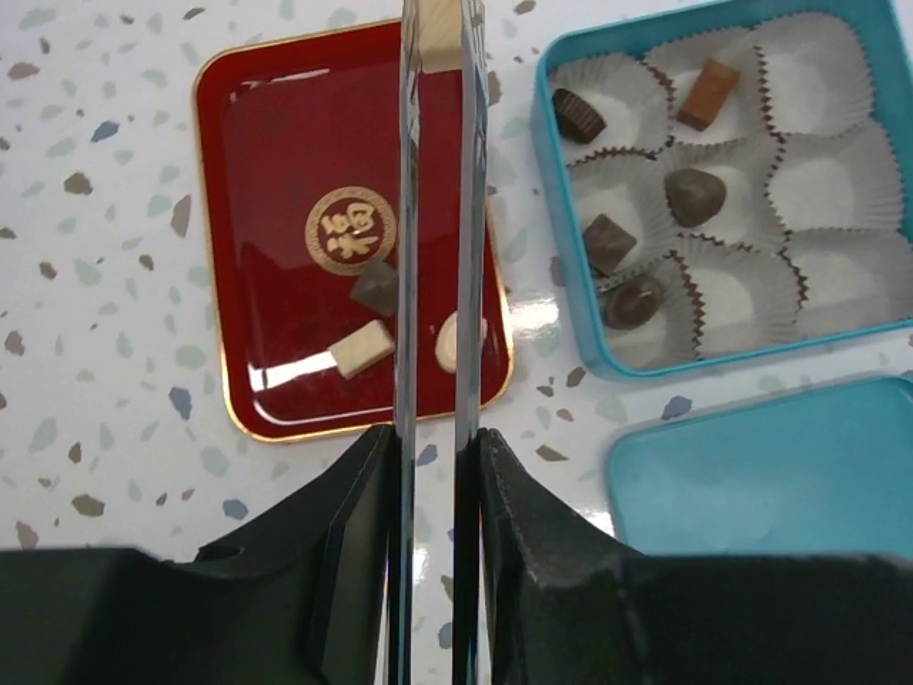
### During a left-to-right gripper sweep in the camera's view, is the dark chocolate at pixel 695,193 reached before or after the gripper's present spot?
after

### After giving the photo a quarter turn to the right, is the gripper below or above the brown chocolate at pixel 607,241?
above

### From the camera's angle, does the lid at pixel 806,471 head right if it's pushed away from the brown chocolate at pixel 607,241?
yes

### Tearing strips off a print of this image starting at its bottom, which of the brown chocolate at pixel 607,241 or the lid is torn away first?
the lid

